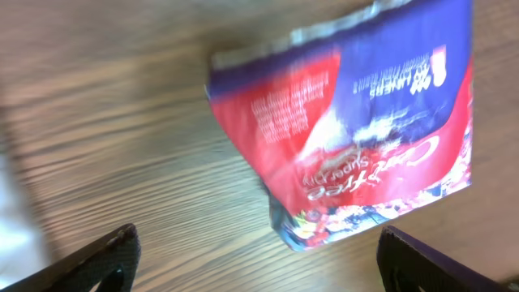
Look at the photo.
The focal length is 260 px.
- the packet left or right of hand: Right.
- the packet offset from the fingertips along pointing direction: 1.8 inches.
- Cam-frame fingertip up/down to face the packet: Up.
